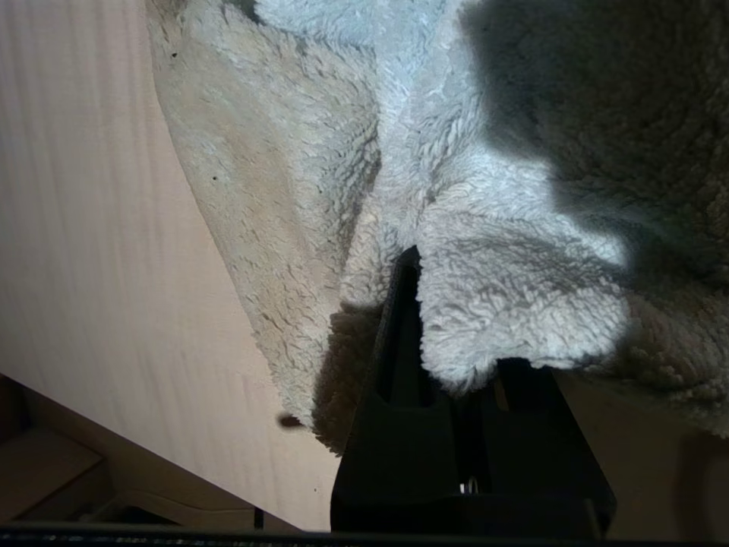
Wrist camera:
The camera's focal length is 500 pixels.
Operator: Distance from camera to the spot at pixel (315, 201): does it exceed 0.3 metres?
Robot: No
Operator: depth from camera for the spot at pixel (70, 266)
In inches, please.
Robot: Roughly 9.0 inches.
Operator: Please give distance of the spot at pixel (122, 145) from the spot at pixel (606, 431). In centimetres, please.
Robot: Just about 18.9 centimetres.
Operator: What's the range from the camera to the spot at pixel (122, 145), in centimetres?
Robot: It's roughly 18.7 centimetres from the lens.
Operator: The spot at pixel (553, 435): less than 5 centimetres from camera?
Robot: No
